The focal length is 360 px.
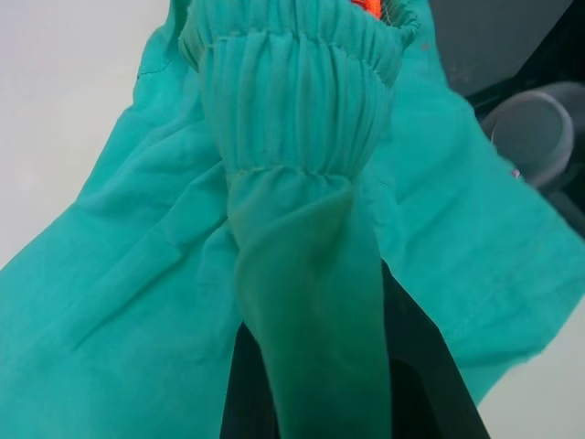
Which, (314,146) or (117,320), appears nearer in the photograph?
(314,146)

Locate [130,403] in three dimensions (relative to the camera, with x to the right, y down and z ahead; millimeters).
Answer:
(-49, 55, 108)

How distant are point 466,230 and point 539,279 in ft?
0.089

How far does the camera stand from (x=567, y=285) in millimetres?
115

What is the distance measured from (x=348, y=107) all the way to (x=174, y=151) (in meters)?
0.075

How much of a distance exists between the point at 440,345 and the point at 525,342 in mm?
71

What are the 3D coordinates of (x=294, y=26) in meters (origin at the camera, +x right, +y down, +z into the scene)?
(0.000, -0.034, 0.061)

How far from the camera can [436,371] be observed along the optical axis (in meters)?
0.059

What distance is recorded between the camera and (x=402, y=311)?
0.065 meters

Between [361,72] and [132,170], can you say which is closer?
[361,72]

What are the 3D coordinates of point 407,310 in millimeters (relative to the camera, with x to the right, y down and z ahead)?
(20, 16, 65)

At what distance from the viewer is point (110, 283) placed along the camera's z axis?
11.3 centimetres

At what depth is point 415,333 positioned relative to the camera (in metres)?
0.063

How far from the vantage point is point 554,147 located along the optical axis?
31.1 cm

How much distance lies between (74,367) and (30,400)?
2.0cm

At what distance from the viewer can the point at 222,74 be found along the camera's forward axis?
64mm

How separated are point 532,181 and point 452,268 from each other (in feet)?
0.891

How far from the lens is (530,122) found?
328mm

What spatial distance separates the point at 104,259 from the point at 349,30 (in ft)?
0.340

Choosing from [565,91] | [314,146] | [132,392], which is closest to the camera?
[314,146]

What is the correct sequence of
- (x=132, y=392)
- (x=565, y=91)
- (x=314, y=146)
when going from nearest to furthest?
(x=314, y=146)
(x=132, y=392)
(x=565, y=91)

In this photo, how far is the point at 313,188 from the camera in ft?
0.201

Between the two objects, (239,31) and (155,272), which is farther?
(155,272)
